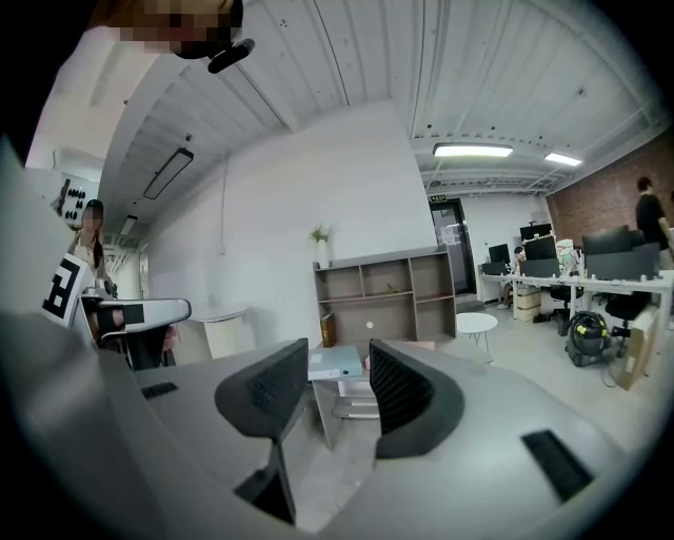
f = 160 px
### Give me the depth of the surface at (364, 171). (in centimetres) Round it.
113 cm

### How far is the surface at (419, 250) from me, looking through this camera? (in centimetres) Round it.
102 cm

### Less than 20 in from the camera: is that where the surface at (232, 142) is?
No

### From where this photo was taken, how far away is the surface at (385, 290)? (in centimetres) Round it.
107 cm

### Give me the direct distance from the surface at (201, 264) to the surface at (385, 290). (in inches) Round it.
80 in

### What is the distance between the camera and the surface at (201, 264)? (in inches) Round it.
60 in

